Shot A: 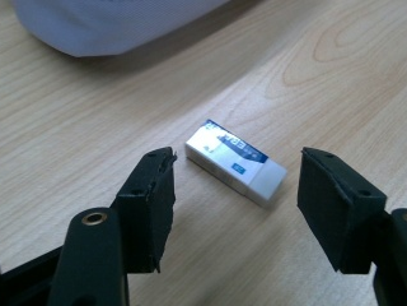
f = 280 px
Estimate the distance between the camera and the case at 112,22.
about 117 millimetres
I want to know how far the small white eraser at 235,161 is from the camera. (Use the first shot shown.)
about 117 millimetres
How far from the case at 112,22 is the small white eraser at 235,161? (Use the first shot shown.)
about 78 millimetres
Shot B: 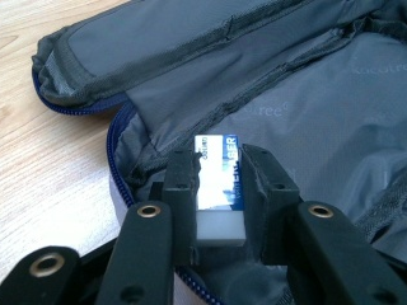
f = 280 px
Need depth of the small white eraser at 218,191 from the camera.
about 98 millimetres
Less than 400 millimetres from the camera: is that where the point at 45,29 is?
yes
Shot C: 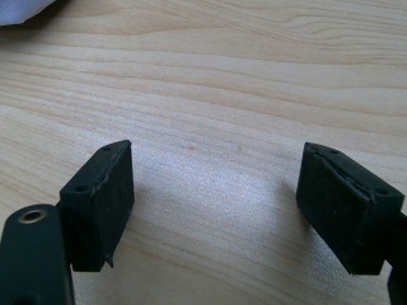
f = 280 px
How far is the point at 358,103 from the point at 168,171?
about 94 millimetres
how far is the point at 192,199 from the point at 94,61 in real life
about 88 millimetres
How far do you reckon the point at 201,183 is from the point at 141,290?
about 43 millimetres
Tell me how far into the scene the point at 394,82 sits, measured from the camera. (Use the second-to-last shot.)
about 173 millimetres
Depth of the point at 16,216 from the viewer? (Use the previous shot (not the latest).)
about 134 millimetres
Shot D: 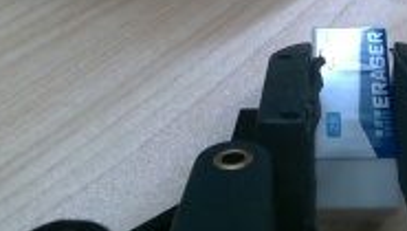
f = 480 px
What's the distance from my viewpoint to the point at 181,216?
about 63 millimetres
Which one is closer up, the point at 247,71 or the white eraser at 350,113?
the white eraser at 350,113
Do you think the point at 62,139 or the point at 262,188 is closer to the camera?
the point at 262,188
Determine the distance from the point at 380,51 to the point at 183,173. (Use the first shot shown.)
about 148 millimetres
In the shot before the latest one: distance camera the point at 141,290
about 90 millimetres
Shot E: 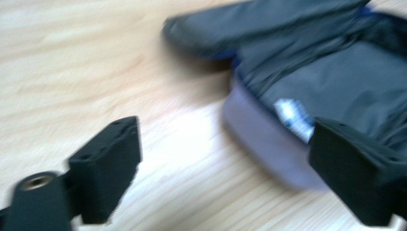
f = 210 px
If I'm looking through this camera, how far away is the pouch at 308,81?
about 193 millimetres
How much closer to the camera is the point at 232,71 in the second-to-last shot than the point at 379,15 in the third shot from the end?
41 millimetres
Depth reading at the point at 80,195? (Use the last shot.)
about 65 millimetres
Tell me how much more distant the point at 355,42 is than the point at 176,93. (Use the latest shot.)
about 59 millimetres
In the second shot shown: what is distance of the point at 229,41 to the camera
about 146 millimetres
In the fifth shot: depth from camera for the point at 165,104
about 171 millimetres
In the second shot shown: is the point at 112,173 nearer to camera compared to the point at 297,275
no
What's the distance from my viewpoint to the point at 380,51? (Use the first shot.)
about 171 millimetres
